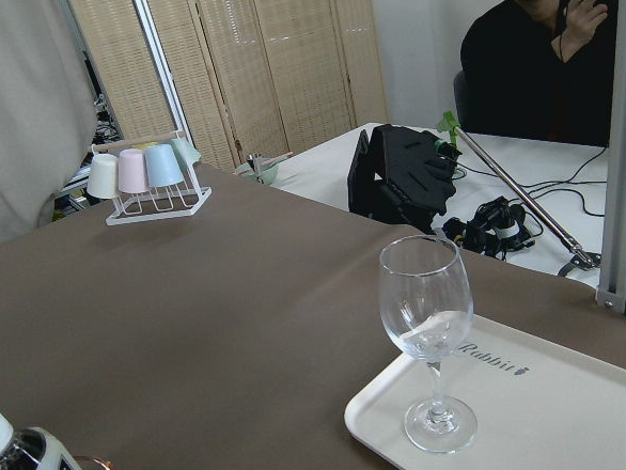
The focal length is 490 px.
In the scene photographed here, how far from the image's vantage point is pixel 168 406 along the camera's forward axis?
1.936 ft

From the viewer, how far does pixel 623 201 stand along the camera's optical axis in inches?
20.20

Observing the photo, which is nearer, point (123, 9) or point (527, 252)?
point (527, 252)

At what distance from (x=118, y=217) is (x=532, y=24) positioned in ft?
4.143

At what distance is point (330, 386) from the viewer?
565 millimetres

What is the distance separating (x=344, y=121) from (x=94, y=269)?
1771 mm

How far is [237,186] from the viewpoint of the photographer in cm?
122.7

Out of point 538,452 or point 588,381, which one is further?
point 588,381

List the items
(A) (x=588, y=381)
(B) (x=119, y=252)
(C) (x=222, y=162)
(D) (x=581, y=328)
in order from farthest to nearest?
(C) (x=222, y=162) → (B) (x=119, y=252) → (D) (x=581, y=328) → (A) (x=588, y=381)

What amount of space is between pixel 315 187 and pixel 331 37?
49.28 inches

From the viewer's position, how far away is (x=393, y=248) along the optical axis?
41.7 cm

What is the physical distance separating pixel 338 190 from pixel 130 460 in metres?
0.910

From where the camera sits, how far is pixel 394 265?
41.5 cm

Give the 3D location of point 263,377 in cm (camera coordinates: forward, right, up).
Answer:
(60.1, -6.1, -17.5)

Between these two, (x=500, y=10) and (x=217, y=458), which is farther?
(x=500, y=10)

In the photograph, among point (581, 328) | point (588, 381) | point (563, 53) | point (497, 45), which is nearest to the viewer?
point (588, 381)

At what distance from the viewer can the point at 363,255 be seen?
0.804 metres

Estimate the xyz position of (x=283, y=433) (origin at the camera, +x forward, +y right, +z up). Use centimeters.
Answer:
(51.9, -3.1, -21.0)

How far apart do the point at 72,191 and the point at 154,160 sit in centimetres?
93.1

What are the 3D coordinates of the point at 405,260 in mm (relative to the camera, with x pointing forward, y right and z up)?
(419, 78, -21)

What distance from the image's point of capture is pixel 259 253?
34.93 inches

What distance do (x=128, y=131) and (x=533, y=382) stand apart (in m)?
1.693

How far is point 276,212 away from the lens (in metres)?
1.036
